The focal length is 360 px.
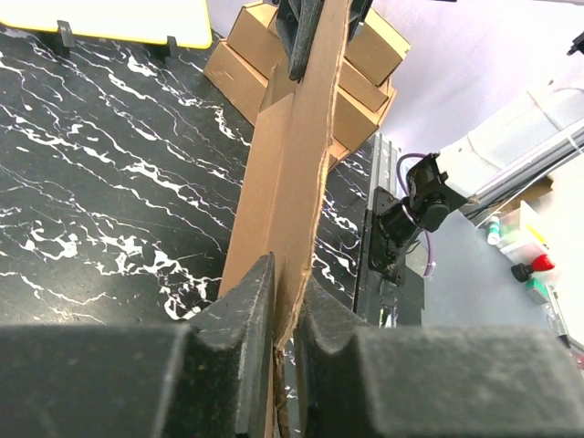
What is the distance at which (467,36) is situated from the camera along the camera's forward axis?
0.641 m

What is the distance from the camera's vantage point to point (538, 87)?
417mm

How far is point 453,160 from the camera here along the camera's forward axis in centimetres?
48.2

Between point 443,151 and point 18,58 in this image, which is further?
point 443,151

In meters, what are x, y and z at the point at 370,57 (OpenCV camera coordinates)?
(0.119, -0.231, 0.500)

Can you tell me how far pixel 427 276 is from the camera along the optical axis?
1.994 ft

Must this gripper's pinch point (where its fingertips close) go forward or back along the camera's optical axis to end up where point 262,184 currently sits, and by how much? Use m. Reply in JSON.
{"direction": "forward", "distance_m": 0.087}

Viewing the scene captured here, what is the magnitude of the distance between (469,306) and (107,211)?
0.595 metres

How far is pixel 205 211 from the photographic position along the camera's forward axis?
429 millimetres

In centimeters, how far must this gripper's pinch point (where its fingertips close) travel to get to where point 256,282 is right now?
3.9

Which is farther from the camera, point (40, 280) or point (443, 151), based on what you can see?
point (443, 151)

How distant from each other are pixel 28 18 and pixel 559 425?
547 mm

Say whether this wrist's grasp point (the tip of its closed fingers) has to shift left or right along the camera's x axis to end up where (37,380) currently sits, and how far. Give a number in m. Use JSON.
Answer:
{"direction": "left", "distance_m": 0.019}

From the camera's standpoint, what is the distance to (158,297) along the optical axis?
34.1 centimetres

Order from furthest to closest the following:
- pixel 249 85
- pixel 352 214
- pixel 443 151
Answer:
pixel 352 214 > pixel 249 85 > pixel 443 151

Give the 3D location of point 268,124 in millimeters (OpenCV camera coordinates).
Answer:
(-12, -70, 261)

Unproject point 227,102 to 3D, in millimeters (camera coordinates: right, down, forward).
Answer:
(-93, -191, 574)

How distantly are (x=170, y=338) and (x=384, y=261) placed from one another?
0.548m

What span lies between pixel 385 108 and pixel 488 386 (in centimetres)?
60.5

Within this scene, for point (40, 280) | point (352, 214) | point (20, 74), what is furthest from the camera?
point (352, 214)

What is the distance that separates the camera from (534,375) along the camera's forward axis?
0.031 meters

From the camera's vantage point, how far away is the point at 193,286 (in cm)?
36.8

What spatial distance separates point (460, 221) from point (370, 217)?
1.019 feet

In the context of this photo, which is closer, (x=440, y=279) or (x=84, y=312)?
(x=84, y=312)

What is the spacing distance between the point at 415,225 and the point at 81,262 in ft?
1.424

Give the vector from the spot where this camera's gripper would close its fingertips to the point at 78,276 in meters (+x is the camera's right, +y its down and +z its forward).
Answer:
(-0.180, 0.029, 0.164)

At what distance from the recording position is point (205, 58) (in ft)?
1.992
